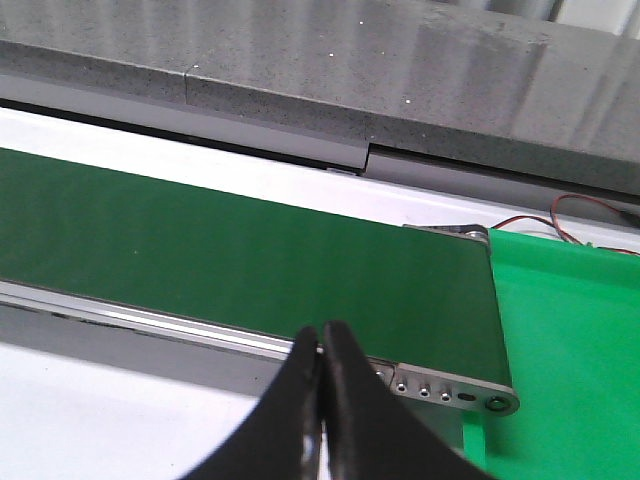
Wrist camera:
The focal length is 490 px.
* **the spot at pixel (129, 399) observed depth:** 357mm
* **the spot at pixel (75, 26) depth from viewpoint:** 648mm
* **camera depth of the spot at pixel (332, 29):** 796mm
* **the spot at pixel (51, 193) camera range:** 415mm
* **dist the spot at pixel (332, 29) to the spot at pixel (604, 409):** 646mm
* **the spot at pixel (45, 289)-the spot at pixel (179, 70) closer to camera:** the spot at pixel (45, 289)
